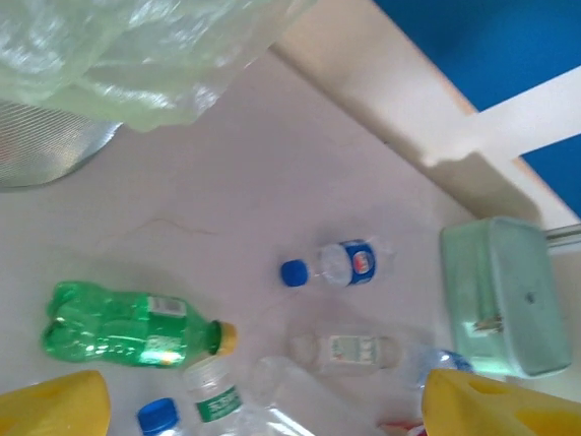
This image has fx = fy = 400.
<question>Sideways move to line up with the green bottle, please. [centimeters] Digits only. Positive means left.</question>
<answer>10.3</answer>
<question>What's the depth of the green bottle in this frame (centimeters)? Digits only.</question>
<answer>30.1</answer>
